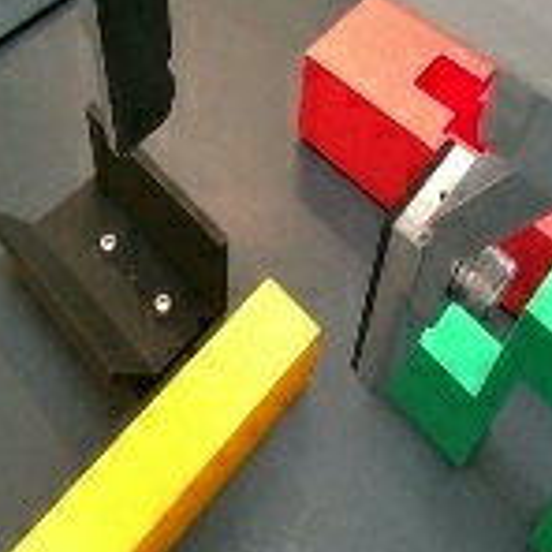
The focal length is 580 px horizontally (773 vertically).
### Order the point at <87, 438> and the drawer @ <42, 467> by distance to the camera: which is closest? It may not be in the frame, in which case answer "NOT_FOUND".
NOT_FOUND

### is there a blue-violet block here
No

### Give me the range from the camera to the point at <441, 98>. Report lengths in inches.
About 17in

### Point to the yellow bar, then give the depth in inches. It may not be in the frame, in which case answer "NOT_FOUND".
<143, 494>, 10in

